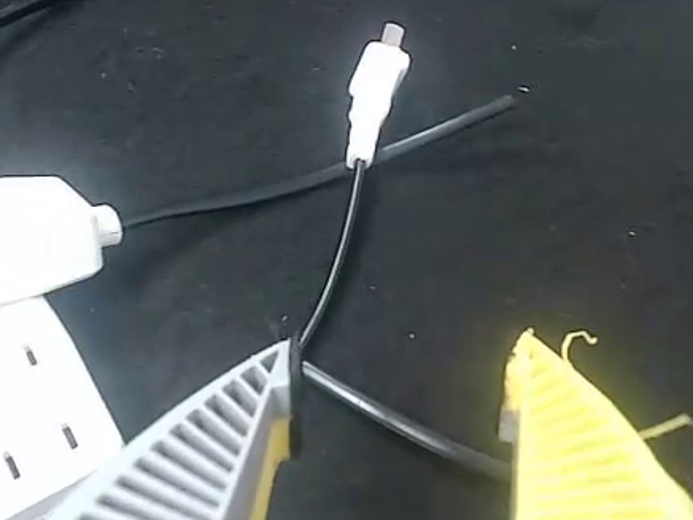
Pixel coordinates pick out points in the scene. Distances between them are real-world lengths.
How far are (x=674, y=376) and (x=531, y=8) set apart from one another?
0.500ft

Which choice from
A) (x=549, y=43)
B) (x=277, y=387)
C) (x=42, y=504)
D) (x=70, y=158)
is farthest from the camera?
(x=549, y=43)

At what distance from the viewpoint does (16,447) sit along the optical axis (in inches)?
6.01

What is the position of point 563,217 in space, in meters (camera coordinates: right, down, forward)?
(0.070, -0.014, 0.230)

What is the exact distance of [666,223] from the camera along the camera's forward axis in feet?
0.77

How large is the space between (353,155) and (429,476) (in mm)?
96

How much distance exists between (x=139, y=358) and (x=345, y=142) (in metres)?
0.09

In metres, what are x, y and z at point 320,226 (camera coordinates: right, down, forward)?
(-0.008, -0.010, 0.214)

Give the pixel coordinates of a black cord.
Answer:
[399, 425]

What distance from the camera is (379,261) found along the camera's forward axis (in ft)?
0.69

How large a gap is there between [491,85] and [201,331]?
0.14 metres

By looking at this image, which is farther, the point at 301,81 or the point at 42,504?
the point at 301,81

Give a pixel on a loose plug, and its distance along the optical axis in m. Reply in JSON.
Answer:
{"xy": [379, 73], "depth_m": 0.228}

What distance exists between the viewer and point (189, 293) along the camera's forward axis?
197mm

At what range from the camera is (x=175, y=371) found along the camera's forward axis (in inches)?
7.33

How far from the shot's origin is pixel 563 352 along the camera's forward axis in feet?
0.67

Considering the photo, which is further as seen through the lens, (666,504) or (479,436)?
(479,436)

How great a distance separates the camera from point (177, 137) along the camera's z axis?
0.22 metres

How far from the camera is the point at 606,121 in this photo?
25.5cm
